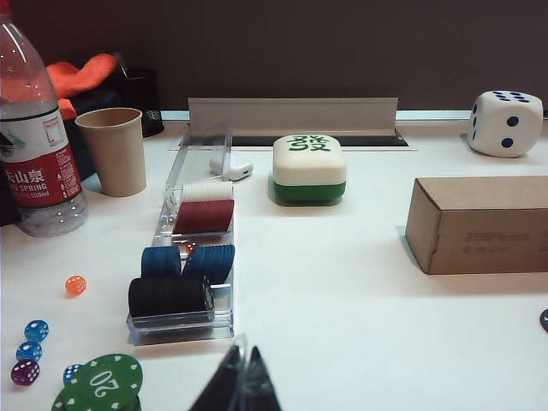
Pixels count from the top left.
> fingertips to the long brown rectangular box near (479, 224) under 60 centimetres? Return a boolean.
True
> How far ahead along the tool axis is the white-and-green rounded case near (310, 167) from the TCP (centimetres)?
33.6 centimetres.
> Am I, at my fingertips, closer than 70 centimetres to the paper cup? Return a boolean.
True
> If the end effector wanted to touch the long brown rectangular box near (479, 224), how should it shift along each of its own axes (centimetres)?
Right by 17.4 centimetres, down by 9.3 centimetres, forward by 21.7 centimetres.
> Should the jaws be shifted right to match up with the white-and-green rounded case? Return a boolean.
True
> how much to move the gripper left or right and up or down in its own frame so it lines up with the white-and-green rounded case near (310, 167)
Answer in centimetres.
Right by 3.9 centimetres, down by 9.2 centimetres.
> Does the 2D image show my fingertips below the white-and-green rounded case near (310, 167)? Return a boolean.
True.
